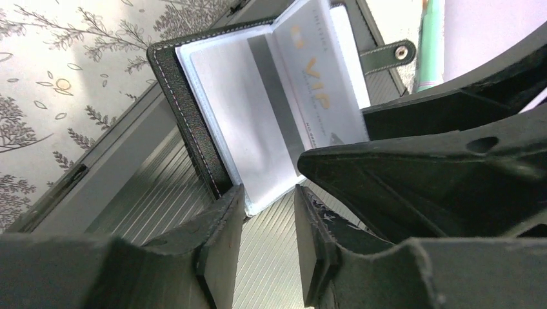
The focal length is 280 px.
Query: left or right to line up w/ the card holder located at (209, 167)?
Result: left
